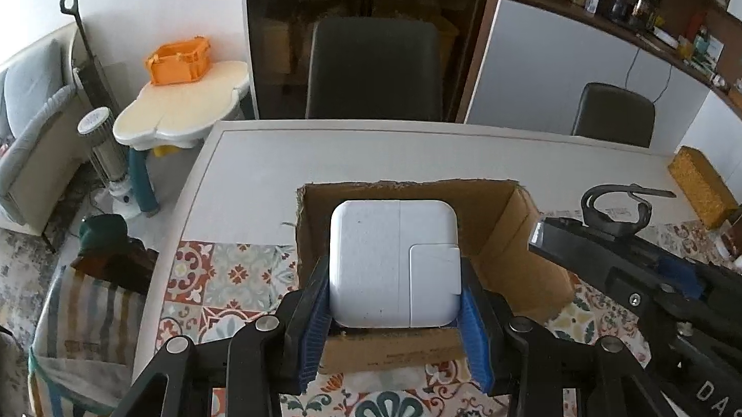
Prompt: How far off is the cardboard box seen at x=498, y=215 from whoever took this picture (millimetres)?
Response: 359 mm.

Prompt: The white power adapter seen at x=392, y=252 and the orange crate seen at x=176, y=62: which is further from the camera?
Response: The orange crate.

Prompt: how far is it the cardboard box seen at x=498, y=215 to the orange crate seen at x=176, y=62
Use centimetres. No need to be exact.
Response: 139 cm.

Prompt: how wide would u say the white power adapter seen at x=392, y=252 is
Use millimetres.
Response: 45 mm.

